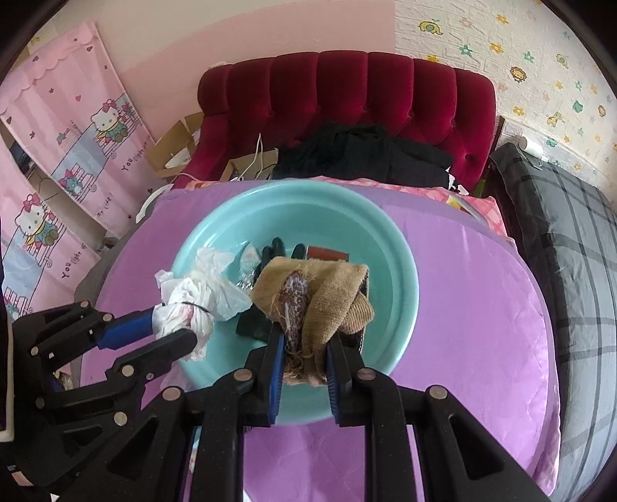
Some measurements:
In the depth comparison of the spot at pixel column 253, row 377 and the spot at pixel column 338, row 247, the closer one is the spot at pixel column 253, row 377.
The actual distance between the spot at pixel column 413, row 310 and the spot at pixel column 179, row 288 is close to 7.4 inches.
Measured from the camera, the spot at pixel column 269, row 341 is 4.0 inches away.
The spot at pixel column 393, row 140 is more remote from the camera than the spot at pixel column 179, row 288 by 22.8 inches.
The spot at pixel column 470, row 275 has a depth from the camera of 11.2 inches.
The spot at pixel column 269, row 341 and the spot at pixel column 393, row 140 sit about 33.6 inches from each other.
